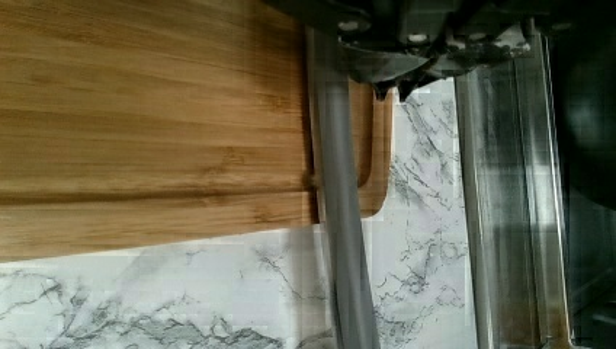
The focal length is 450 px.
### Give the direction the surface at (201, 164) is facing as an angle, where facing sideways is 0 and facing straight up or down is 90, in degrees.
89

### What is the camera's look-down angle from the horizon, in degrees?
48

